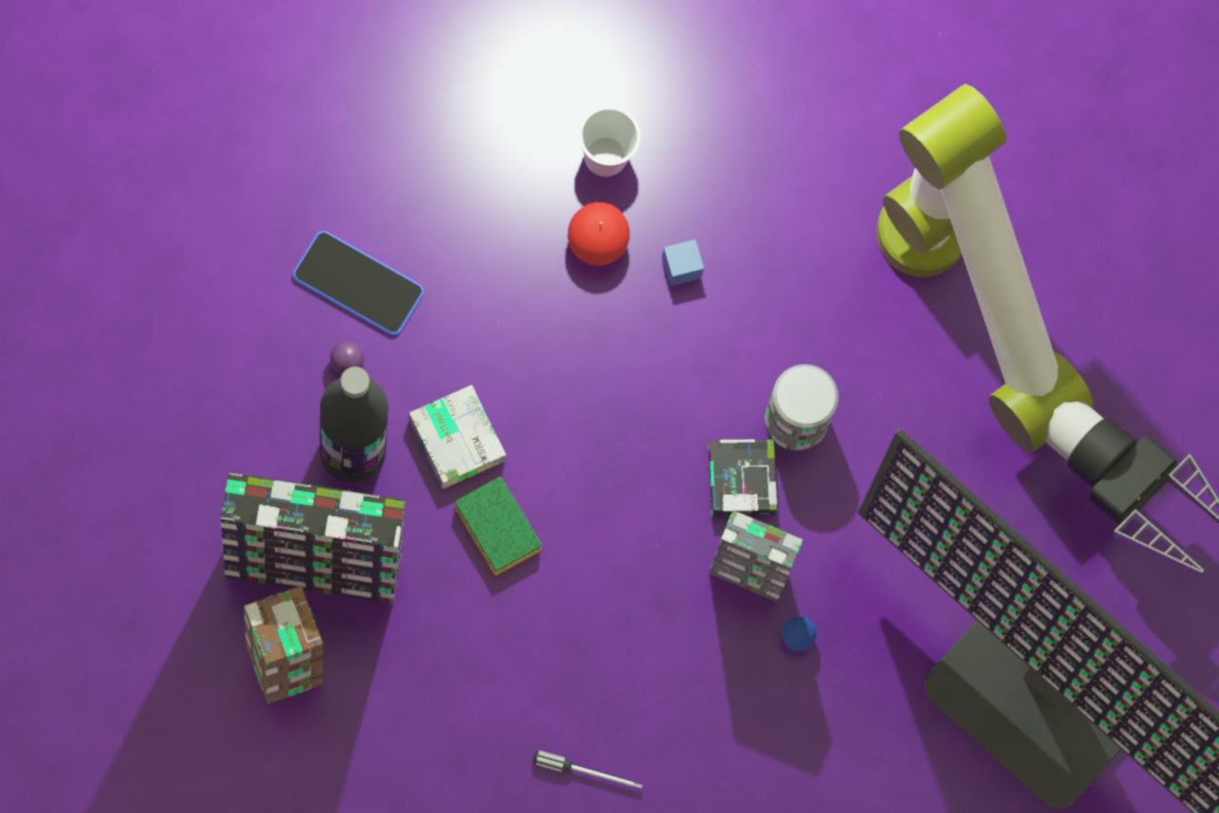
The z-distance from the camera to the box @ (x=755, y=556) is 5.1 m.
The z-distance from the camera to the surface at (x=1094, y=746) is 5.3 m.
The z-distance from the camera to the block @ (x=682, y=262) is 5.3 m.
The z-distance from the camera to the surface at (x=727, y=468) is 5.3 m.
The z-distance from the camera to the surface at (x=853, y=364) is 5.4 m.
